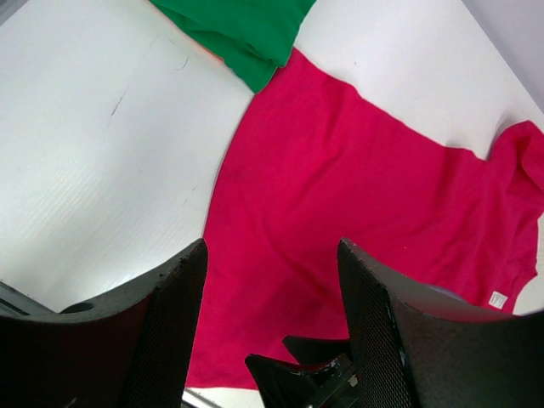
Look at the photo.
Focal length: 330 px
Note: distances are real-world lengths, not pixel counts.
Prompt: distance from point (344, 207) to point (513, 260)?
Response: roughly 0.345 metres

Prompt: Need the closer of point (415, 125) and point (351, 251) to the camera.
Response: point (351, 251)

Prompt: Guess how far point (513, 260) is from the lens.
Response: roughly 0.561 metres

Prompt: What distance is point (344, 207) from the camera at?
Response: roughly 0.458 metres

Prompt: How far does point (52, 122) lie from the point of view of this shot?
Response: roughly 0.344 metres

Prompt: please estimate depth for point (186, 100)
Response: roughly 0.388 metres

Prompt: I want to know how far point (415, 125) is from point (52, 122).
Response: roughly 0.471 metres

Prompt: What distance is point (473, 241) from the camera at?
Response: roughly 0.529 metres

